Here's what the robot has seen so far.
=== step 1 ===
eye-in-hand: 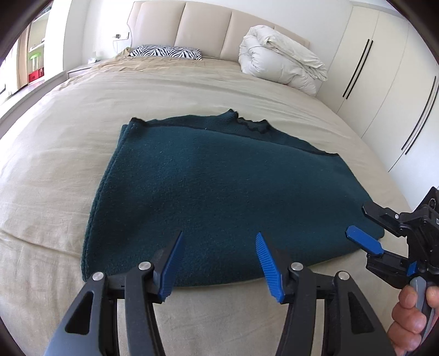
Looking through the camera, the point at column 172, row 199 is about 143 millimetres away.
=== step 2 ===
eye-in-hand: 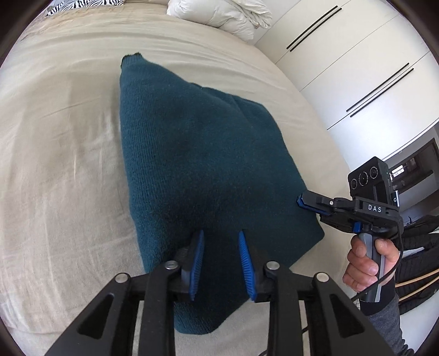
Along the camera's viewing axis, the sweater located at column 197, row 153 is 124 millimetres out.
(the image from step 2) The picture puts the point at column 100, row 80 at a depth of 136 millimetres.
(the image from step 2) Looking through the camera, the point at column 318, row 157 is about 368 millimetres away.
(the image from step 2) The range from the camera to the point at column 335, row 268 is 251 millimetres.
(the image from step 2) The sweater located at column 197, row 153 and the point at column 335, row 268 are 332 millimetres apart.
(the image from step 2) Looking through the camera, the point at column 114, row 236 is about 99 millimetres away.
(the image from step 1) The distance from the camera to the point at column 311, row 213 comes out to 179 millimetres.
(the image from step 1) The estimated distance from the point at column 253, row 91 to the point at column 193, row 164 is 494 millimetres.
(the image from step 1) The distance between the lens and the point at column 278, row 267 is 74 millimetres.
